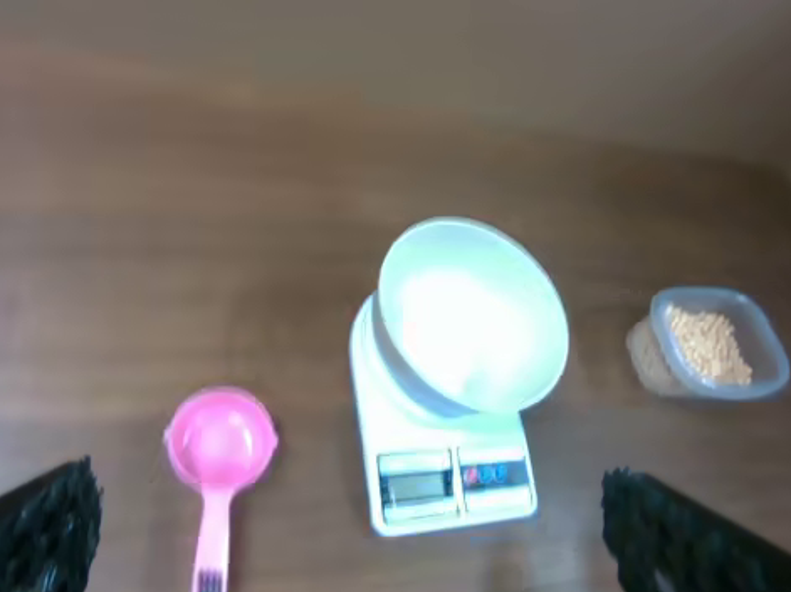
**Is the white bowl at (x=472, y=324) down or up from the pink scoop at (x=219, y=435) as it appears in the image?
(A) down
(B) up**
B

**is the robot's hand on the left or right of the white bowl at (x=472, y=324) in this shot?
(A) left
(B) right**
A

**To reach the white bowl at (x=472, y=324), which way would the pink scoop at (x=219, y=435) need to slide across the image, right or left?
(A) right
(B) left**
A

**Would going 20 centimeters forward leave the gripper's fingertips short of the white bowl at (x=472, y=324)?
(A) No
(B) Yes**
B

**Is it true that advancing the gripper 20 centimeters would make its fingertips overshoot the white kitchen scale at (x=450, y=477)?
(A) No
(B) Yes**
A

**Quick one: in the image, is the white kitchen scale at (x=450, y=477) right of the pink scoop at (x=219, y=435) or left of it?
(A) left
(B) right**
B

